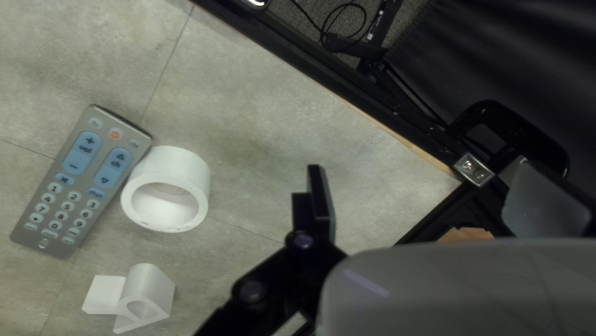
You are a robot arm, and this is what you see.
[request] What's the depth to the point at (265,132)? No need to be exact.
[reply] 28cm
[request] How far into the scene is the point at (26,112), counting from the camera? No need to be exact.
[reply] 24cm
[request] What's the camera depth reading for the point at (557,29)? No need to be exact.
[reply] 64cm
